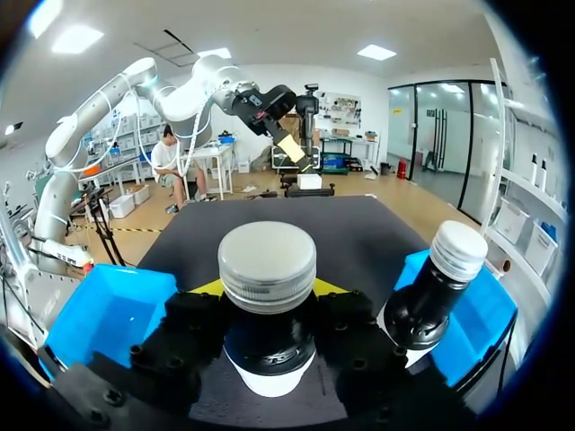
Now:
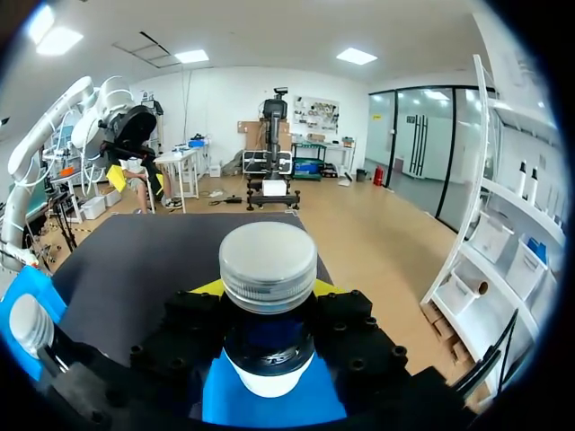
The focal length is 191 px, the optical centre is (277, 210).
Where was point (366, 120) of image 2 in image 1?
[386, 114]
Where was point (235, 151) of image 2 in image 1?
[263, 147]
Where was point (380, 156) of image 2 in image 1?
[402, 150]
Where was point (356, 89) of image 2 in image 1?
[376, 84]
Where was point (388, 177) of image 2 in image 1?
[411, 170]
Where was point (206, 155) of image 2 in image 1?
[233, 152]
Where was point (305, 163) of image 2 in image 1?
[332, 158]
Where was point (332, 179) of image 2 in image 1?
[358, 172]
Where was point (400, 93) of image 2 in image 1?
[418, 88]
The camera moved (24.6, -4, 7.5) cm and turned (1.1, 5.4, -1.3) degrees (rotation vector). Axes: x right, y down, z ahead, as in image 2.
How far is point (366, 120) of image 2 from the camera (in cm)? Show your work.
Same point in image 1: (386, 114)
Lens distortion: too large to triangulate
Depth by eye ≈ 409.1 cm
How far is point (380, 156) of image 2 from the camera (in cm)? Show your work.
Same point in image 1: (402, 150)
Lens distortion: too large to triangulate
Depth by eye ≈ 384.9 cm
